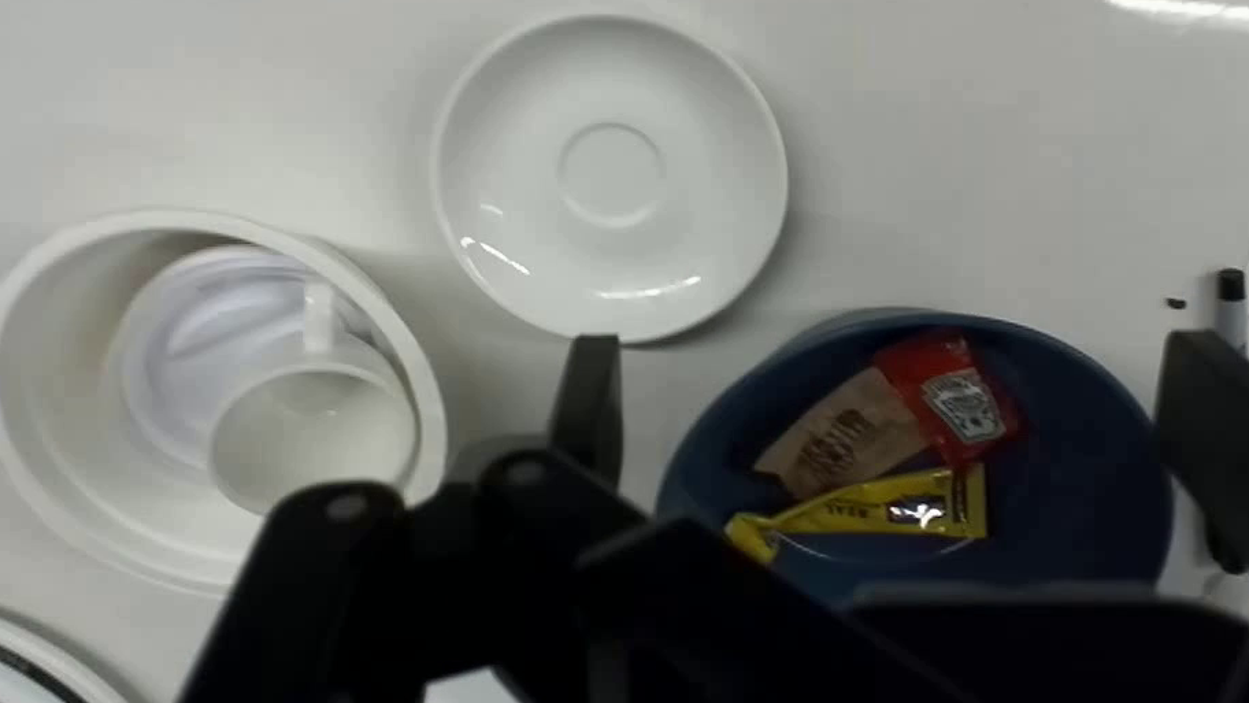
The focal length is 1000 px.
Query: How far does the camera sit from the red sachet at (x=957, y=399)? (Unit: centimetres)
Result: 36.9 centimetres.
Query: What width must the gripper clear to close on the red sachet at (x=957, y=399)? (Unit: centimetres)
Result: The red sachet at (x=957, y=399): about 3.0 centimetres.
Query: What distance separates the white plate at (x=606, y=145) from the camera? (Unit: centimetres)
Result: It's about 35.4 centimetres away.
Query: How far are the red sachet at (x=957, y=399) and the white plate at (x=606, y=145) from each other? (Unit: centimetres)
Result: That's roughly 15.8 centimetres.
